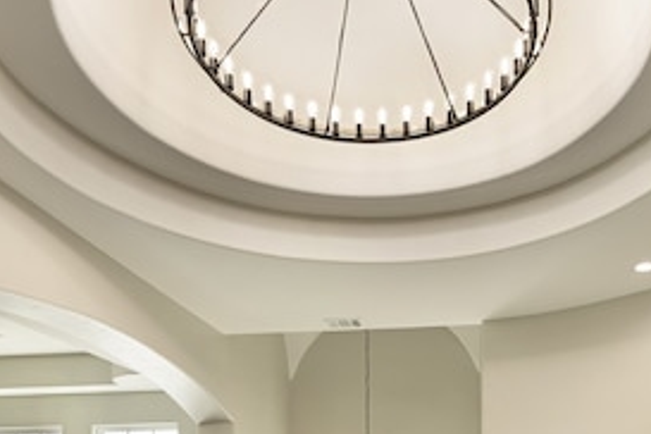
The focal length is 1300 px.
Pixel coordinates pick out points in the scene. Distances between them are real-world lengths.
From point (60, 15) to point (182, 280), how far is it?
336 centimetres

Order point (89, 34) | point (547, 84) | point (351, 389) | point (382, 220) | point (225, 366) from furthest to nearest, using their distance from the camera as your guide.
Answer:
1. point (351, 389)
2. point (225, 366)
3. point (382, 220)
4. point (547, 84)
5. point (89, 34)

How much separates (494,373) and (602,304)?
1.01 meters

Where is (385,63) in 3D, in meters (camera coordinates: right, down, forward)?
(0.31, -0.82, 6.96)

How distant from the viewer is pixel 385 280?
8152 millimetres

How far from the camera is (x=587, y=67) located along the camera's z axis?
613cm

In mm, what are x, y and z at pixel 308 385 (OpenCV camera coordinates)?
(-179, 1758, 13563)

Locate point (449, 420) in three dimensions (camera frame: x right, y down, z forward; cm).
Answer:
(126, 209, 1343)

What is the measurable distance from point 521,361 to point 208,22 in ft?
14.7

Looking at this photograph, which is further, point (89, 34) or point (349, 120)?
point (349, 120)

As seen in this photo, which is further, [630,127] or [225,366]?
[225,366]

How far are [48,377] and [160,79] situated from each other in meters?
8.13

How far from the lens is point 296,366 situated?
44.3ft

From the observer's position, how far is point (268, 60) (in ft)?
22.3

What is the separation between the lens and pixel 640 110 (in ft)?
19.4

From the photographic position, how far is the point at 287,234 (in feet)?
24.3

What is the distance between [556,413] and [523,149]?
141 inches

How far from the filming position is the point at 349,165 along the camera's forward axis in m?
7.06

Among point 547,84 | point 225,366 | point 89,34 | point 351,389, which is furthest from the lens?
point 351,389

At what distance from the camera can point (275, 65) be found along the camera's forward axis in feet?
22.5

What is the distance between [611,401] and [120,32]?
5.08m

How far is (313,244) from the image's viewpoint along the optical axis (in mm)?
7501

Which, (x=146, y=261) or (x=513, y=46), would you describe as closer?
(x=513, y=46)
